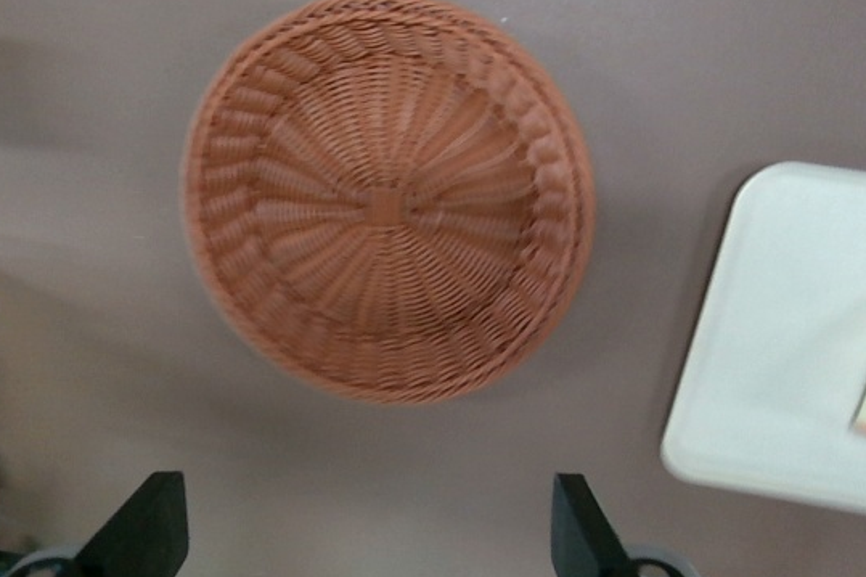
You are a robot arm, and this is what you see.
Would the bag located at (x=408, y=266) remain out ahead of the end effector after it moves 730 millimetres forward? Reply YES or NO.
No bag in this image
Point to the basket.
(x=384, y=195)
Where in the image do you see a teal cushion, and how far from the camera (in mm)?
Not in view
